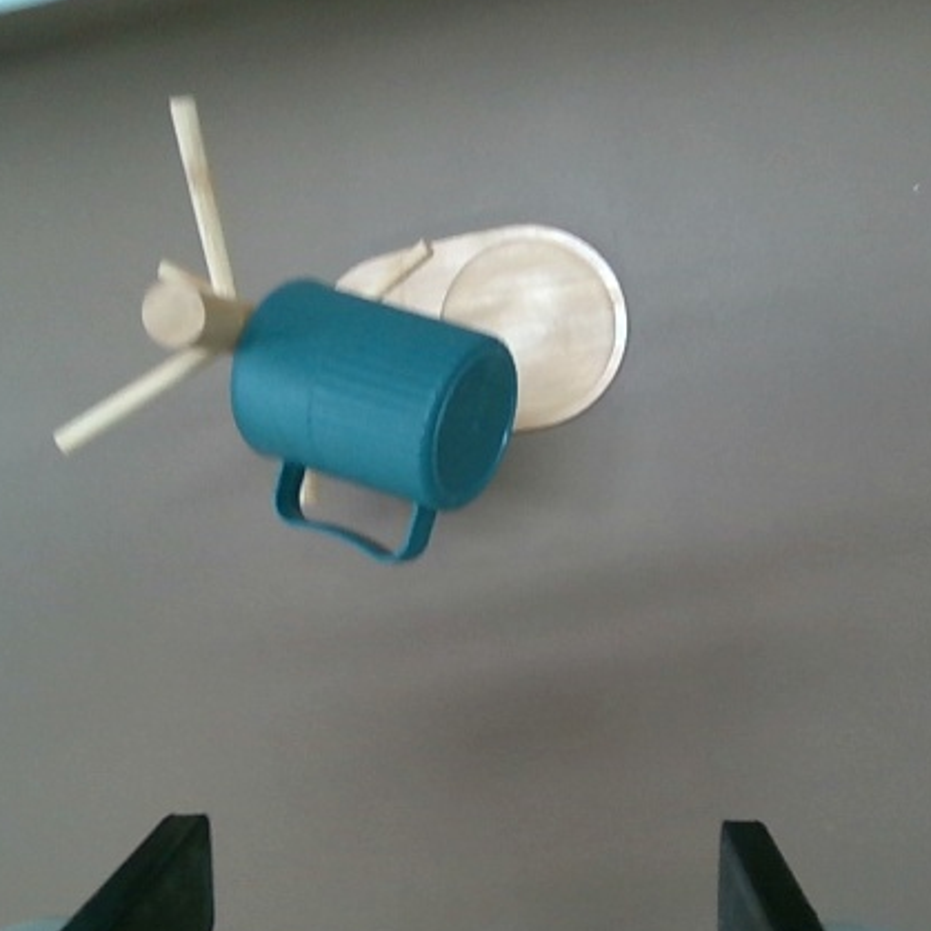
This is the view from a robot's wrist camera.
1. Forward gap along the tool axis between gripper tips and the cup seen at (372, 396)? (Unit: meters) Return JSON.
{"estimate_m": 0.194}
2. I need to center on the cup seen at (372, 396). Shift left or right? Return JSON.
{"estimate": "left"}
